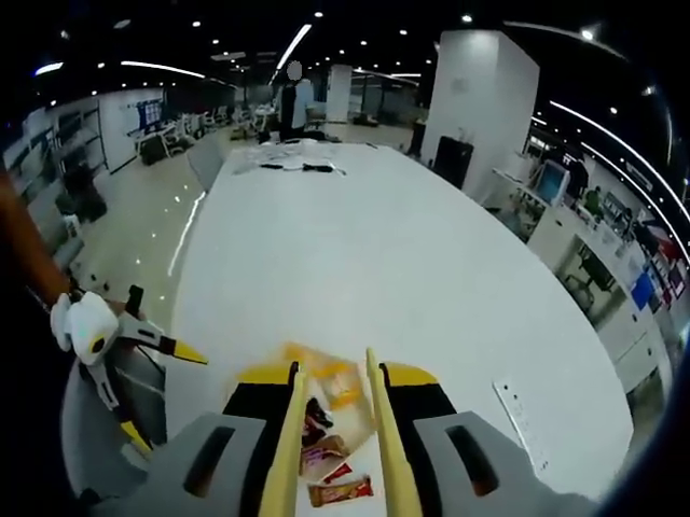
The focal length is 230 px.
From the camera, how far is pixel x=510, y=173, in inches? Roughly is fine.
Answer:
69
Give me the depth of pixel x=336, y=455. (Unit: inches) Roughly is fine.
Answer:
9
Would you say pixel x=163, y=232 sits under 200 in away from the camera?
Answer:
yes
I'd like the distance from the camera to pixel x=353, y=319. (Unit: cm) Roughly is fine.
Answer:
42
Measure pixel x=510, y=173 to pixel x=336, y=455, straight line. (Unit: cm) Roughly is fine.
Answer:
263
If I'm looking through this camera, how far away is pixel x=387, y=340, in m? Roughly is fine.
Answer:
0.39
